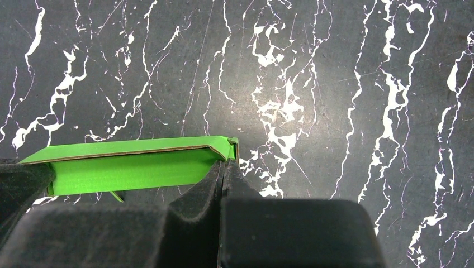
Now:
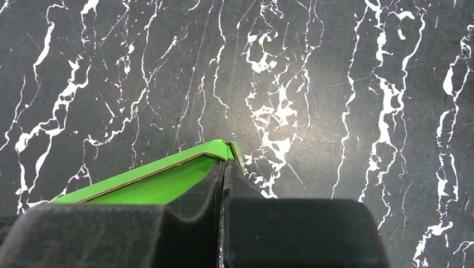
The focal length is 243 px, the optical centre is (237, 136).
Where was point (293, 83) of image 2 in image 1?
[299, 78]
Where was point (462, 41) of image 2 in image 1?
[469, 36]
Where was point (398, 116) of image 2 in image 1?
[402, 112]
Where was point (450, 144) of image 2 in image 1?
[450, 139]
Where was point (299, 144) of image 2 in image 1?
[305, 139]
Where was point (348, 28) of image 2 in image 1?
[357, 21]
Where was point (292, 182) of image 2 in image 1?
[297, 177]
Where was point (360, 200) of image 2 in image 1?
[362, 193]
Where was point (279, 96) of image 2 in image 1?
[285, 91]
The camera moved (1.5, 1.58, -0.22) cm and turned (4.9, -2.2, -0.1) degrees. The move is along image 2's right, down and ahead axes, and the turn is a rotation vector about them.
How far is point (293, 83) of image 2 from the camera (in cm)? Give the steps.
Match in image 1: (299, 78)
Lens distortion: small
With the camera's turn undone = (299, 78) rotated by (-4.9, 2.2, 0.1) degrees = (308, 99)
Disparity in y = 99 - 83 = 16 px
Pixels from centre = 99 - 136 = -37 px
Depth = (focal length · move down - pixels from centre · move ahead) / disparity = (243 · 1.58 - (-37) · (-0.22)) / 16 = (383.94 - 8.14) / 16 = 375.8 / 16 = 23.5 cm
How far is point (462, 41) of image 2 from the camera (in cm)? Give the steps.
Match in image 1: (469, 36)
Lens distortion: small
With the camera's turn undone = (469, 36) rotated by (-4.9, 2.2, 0.1) degrees = (480, 57)
Disparity in x = 480 - 462 = 18 px
Pixels from centre = 480 - 237 = 243 px
Depth = (focal length · move right - pixels from centre · move ahead) / disparity = (243 · 1.5 - 243 · (-0.22)) / 18 = (364.5 - (-53.46)) / 18 = 417.96 / 18 = 23.2 cm
